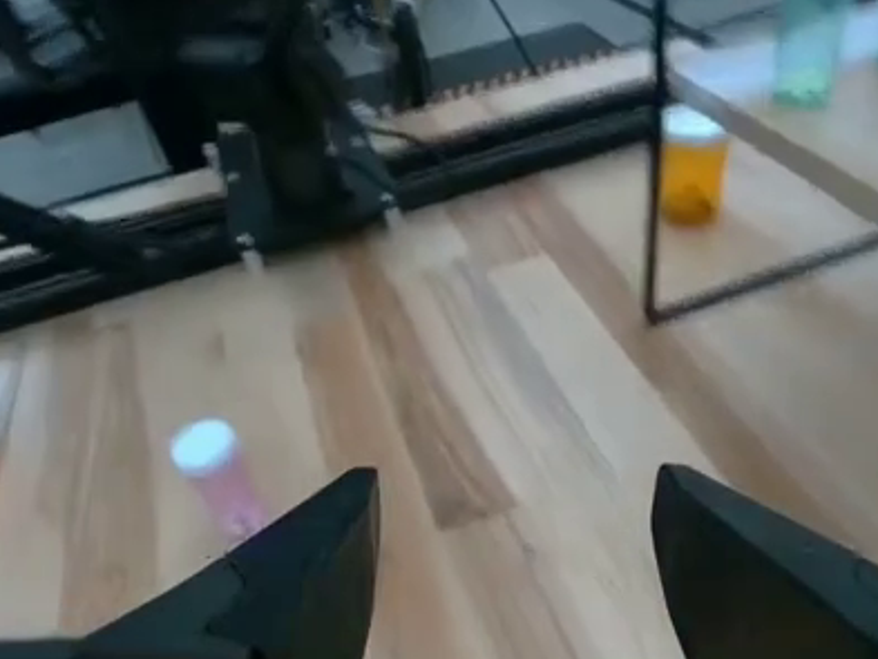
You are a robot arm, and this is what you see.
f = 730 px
> hmm, the upright pink translucent white-capped bottle at <213, 472>... left of my hand or right?
left
> Determine the axial distance between the fingertips and the upright pink translucent white-capped bottle at <213, 472>.
18 centimeters
